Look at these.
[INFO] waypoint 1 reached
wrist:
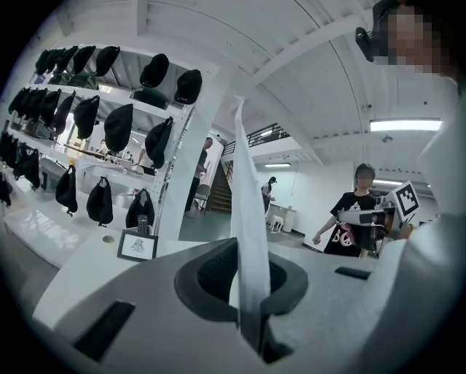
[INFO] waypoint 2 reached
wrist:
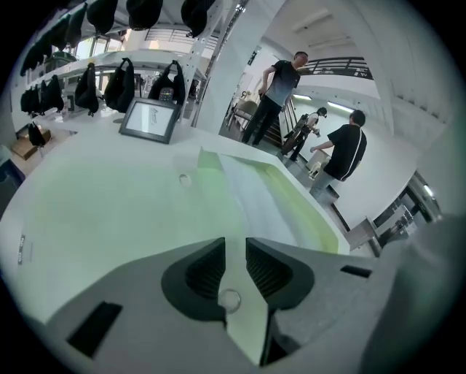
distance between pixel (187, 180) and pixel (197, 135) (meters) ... 0.23
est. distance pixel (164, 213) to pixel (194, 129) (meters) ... 0.37
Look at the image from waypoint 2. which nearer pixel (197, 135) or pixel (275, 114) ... pixel (197, 135)
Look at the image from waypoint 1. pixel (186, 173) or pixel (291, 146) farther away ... pixel (291, 146)
